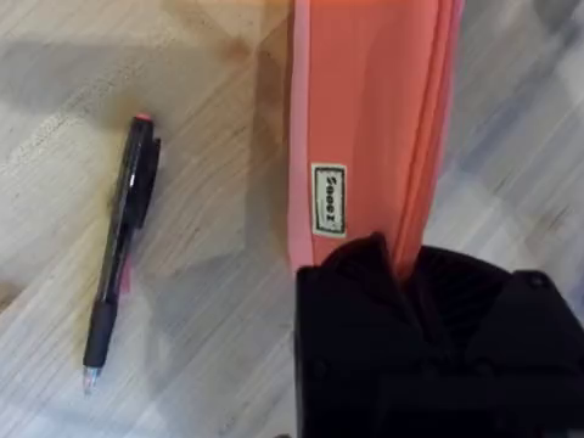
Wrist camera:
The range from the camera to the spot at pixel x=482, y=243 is 320 millimeters.
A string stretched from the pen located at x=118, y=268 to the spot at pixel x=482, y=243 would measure 244 millimeters.
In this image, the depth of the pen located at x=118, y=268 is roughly 222 millimeters.
